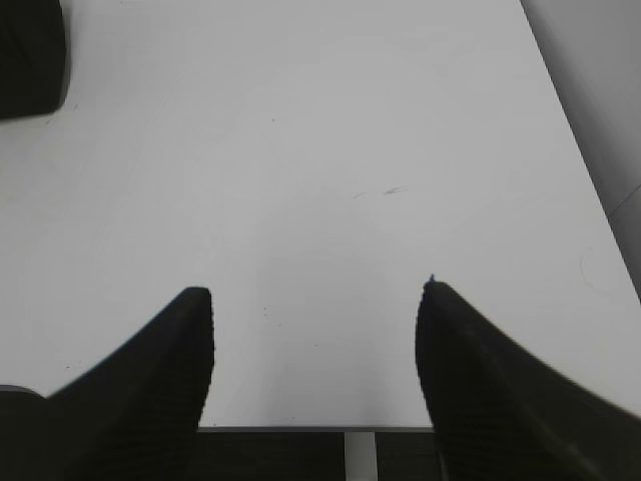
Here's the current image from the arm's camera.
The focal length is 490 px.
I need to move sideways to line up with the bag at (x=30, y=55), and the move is 18.8 centimetres left.
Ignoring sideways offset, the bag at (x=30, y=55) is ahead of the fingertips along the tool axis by 25.4 centimetres.
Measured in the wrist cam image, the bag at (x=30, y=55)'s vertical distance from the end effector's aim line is 3.8 centimetres up.
